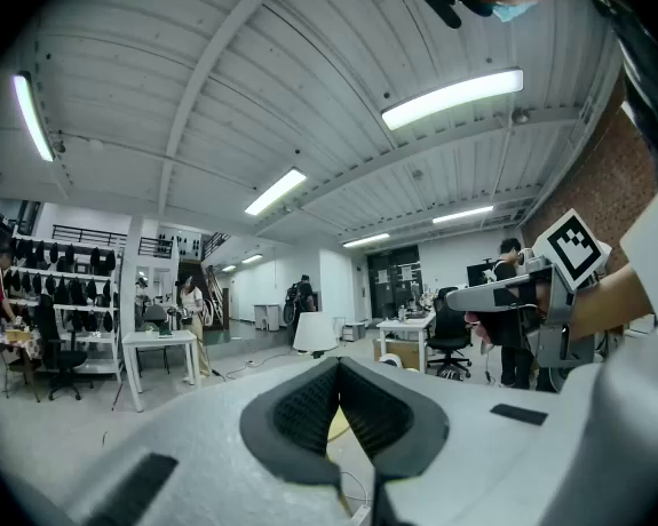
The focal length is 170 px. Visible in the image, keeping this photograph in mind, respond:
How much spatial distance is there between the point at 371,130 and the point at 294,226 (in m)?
2.917

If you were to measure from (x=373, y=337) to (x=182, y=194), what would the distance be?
17.312 ft

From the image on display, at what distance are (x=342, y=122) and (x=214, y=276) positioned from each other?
610.1cm

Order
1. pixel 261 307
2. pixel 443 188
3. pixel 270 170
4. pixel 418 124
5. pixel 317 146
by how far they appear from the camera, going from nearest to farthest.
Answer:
pixel 418 124 < pixel 317 146 < pixel 270 170 < pixel 443 188 < pixel 261 307

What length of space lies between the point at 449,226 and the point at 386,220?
1.727 m

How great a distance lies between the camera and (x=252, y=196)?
9.270 feet

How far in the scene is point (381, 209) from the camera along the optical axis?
139.73 inches

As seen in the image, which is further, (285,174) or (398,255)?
(398,255)

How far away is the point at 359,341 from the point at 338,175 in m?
3.781

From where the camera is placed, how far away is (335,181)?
98.35 inches

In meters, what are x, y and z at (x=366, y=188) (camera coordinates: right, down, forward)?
(0.640, -1.298, 2.810)

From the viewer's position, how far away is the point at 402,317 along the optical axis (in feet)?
6.973

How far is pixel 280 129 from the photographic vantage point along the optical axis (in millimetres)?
1627

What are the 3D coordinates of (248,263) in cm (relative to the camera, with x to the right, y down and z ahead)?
(-307.6, 0.4, 631.8)

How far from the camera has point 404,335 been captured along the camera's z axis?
2.313 m

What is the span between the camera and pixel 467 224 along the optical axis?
367.8 centimetres

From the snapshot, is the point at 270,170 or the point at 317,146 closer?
the point at 317,146

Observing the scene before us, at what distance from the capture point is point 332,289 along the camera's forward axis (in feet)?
14.242

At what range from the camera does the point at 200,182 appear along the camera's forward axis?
2.239 metres

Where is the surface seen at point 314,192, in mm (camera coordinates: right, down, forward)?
(-253, -1180, 2784)

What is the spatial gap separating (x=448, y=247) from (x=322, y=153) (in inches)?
160.50

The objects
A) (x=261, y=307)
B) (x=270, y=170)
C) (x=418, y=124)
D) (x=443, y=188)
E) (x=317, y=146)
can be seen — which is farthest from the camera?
(x=261, y=307)
